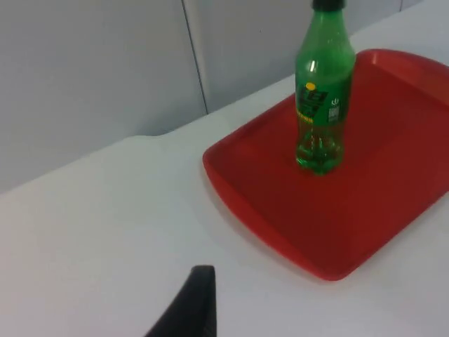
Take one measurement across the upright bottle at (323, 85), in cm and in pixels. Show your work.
Real span ≈ 6.0 cm
Edges: (295, 82), (351, 89)
Span in pixels = √((351 − 295)² + (89 − 82)²) = 56 px
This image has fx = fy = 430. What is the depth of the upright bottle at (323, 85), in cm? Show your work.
Depth = focal length × real span / span in pixels = 430 × 6.0 / 56 = 46.1 cm
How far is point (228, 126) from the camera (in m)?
0.653
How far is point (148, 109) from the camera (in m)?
0.651
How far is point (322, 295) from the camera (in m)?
0.467
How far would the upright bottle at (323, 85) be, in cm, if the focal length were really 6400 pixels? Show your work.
Depth = focal length × real span / span in pixels = 6400 × 6.0 / 56 = 685.7 cm
